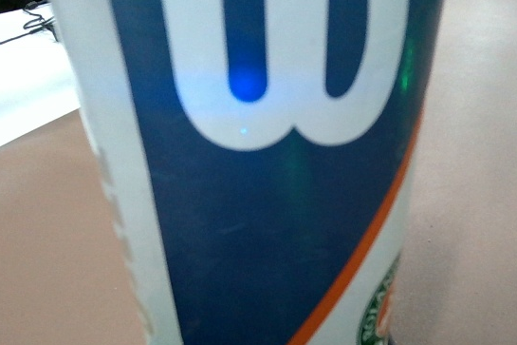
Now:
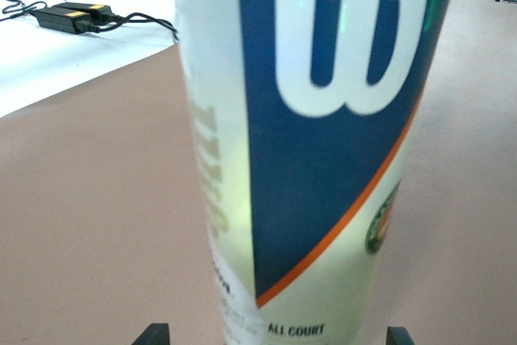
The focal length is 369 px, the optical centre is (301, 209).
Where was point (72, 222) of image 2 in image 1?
[43, 286]
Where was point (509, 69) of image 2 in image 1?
out of view
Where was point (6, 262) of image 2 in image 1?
out of view
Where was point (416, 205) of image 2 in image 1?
[454, 263]
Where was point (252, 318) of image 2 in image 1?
out of view
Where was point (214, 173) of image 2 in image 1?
moved
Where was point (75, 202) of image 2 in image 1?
[51, 259]
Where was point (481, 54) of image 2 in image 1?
out of view
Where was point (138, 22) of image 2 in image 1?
hidden
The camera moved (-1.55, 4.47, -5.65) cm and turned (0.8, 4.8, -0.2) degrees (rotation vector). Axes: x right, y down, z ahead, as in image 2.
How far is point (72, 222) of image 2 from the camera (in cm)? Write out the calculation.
In image 1: (43, 286)
Lens distortion: small
Corrected for the turn = (43, 286) rotated by (-0.8, -4.8, 0.2) degrees = (-7, 296)
Disparity in x = -7 - 72 = -79 px
Pixels from centre = -7 - 301 = -308 px
Depth = (focal length · move right - pixels from centre · move ahead) / disparity = (369 · (-1.55) - (-308) · (-5.65)) / (-79) = (-571.95 - 1740.2) / (-79) = -2312.15 / (-79) = 29.3 cm
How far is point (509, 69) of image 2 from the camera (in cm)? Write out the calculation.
In image 1: out of view, so can't triangulate
Estimated depth ≈ 60.3 cm
